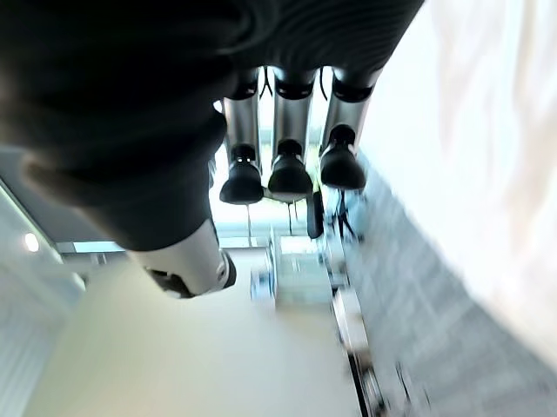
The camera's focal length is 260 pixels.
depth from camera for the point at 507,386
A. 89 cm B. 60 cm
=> A. 89 cm
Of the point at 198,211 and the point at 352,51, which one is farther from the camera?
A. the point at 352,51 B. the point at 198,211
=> B. the point at 198,211
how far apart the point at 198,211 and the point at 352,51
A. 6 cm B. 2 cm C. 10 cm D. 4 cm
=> A. 6 cm
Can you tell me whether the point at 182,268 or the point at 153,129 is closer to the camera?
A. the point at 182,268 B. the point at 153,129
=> B. the point at 153,129
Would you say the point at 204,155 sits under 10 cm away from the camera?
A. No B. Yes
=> B. Yes
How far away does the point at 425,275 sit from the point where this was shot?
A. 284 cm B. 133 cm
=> B. 133 cm
